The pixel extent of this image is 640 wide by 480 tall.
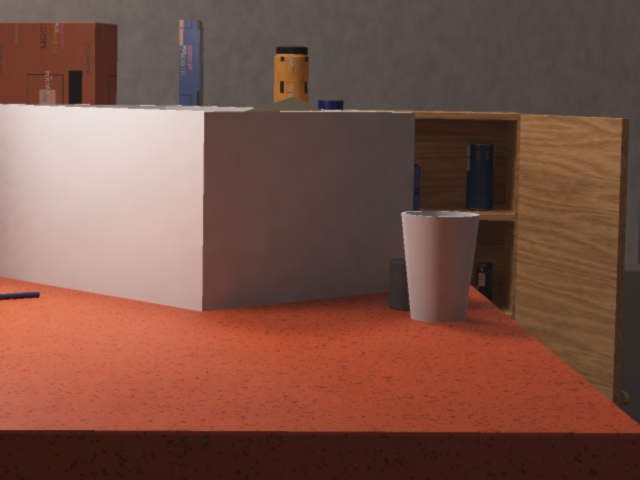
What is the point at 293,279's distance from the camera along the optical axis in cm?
143.9

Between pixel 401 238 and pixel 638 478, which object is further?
pixel 401 238

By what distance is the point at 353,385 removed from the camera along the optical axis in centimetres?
103.5

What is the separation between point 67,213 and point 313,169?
242mm

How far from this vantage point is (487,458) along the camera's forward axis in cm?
89.8

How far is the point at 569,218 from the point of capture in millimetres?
2853

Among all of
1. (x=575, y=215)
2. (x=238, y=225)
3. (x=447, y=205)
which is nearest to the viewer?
(x=238, y=225)

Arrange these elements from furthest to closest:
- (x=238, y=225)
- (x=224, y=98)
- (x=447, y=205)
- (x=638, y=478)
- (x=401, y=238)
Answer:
(x=224, y=98)
(x=447, y=205)
(x=401, y=238)
(x=238, y=225)
(x=638, y=478)

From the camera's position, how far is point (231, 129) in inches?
54.12

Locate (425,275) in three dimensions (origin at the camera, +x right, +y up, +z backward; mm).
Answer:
(87, -29, -1323)

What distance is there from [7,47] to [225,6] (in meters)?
3.368

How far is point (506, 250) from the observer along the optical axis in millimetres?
3264

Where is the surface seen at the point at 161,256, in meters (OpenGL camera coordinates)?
(-0.139, -0.014, -1.405)

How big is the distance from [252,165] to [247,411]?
47.9 cm

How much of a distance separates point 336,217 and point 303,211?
0.138ft

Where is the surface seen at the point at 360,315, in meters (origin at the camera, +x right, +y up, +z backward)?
(0.034, -0.064, -1.360)

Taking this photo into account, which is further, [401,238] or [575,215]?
[575,215]

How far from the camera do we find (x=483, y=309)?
4.628 feet

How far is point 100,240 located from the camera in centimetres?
146.9

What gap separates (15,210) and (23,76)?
0.427 m

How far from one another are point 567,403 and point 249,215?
1.569 feet

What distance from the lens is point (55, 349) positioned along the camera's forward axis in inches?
45.57

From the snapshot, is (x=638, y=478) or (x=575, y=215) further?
(x=575, y=215)
